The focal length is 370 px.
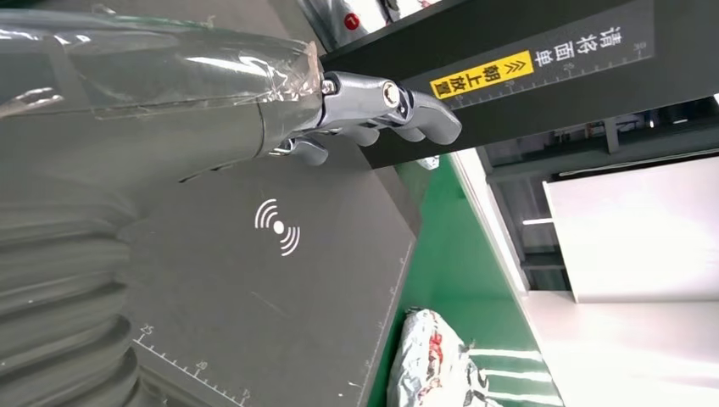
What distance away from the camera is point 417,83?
34.2 centimetres

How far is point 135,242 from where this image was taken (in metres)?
0.217

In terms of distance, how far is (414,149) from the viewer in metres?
0.399
